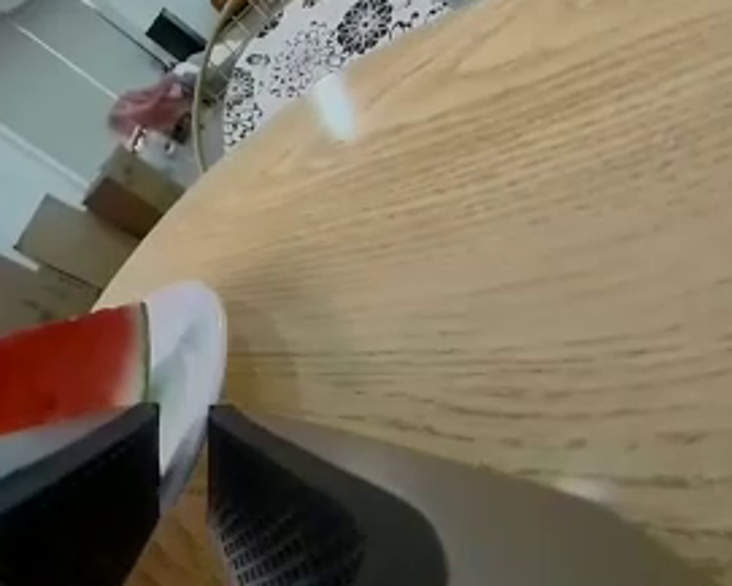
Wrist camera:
I want the one farther from the camera, the surface at (49, 217) or the surface at (266, 85). surface at (49, 217)
I want the one farther from the camera, the surface at (185, 109) or the surface at (411, 276). surface at (185, 109)
I want the one farther from the camera, the surface at (374, 252) or the surface at (455, 368). surface at (374, 252)
